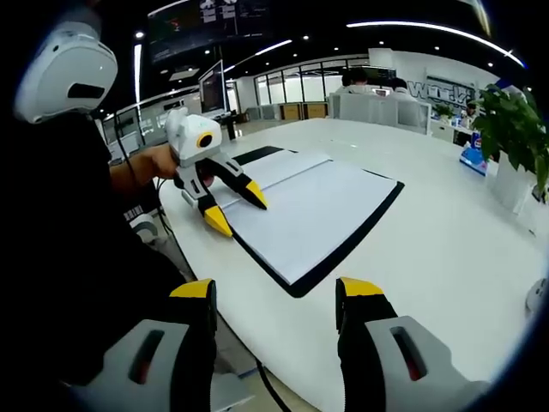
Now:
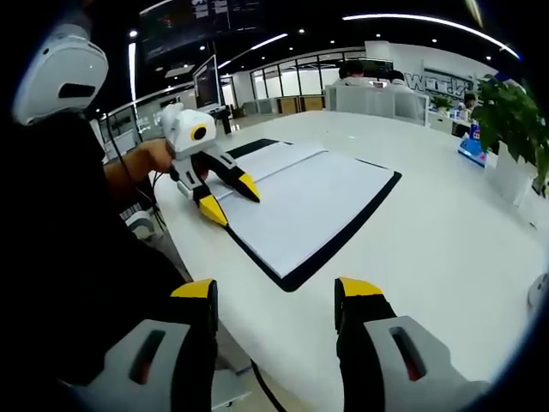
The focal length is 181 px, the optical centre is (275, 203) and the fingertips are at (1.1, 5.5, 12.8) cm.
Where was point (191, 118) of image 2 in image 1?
[197, 125]
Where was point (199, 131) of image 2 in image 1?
[205, 139]
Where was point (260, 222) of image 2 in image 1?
[267, 229]
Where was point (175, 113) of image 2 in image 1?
[180, 119]
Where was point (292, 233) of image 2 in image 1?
[299, 241]
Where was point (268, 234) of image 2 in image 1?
[276, 242]
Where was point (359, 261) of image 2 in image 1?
[364, 267]
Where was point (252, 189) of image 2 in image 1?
[259, 196]
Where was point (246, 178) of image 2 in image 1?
[253, 186]
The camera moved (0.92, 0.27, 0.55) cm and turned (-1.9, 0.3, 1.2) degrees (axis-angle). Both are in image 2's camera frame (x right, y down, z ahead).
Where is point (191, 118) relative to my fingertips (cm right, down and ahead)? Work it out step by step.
Match in image 1: (197, 125)
Lens distortion: too large to triangulate
Depth by eye ≈ 22.1 cm
Right of the camera ≈ -12.1 cm
Down from the camera ≈ -12.2 cm
Offset = (right, down, depth) - fingertips = (-12.1, -12.2, 22.1) - (1.1, 5.5, 12.8) = (-13.2, -17.7, 9.3) cm
Between the fingers? no
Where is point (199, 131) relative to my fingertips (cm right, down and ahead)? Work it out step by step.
Match in image 1: (205, 139)
Lens distortion: too large to triangulate
Depth by eye ≈ 23.1 cm
Right of the camera ≈ -11.0 cm
Down from the camera ≈ -10.4 cm
Offset = (right, down, depth) - fingertips = (-11.0, -10.4, 23.1) - (1.1, 5.5, 12.8) = (-12.1, -15.9, 10.3) cm
Between the fingers? no
